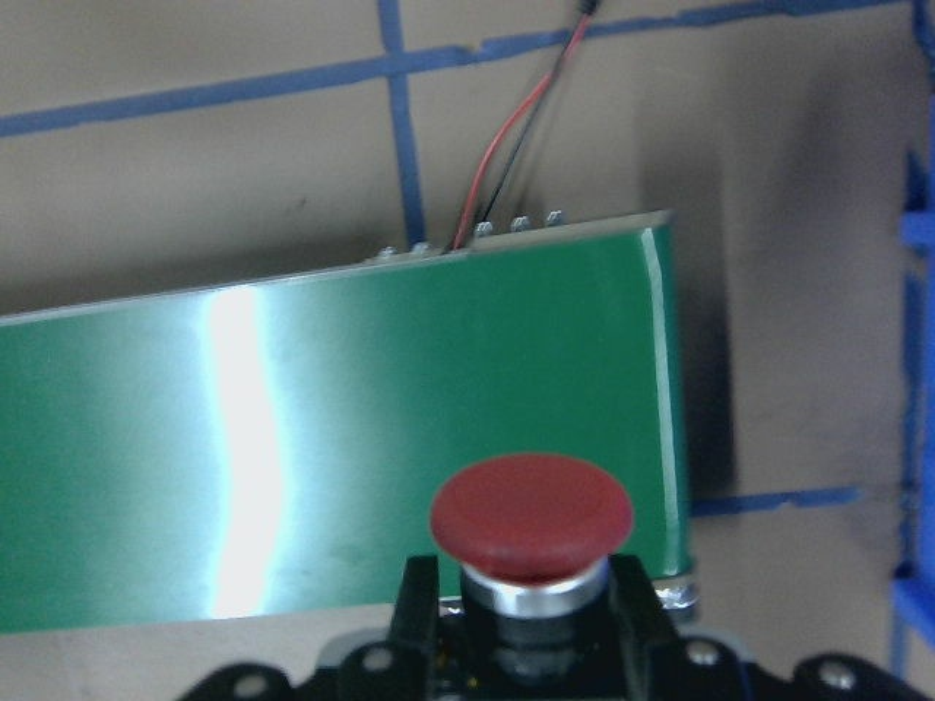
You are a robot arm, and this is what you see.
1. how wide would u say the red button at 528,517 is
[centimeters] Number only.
4.1
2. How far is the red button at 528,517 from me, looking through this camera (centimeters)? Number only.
13.7
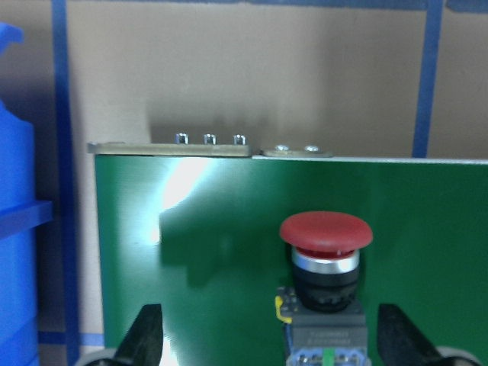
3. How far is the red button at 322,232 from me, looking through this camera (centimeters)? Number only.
16.6
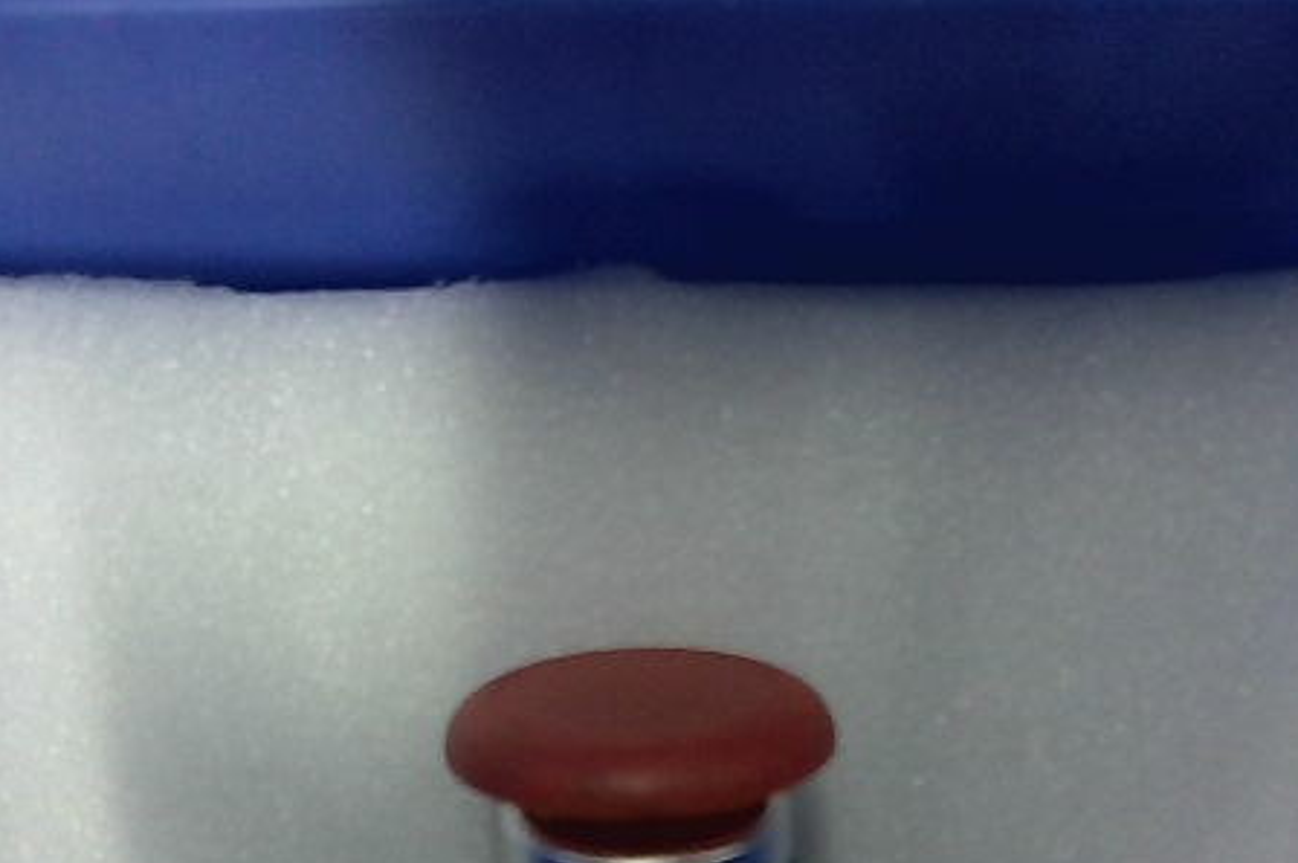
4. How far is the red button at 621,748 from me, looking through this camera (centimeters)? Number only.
12.1
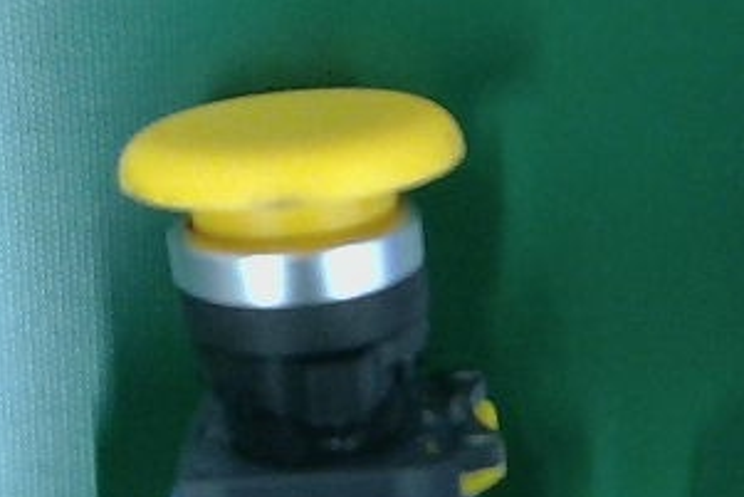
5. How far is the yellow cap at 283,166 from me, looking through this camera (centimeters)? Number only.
12.9
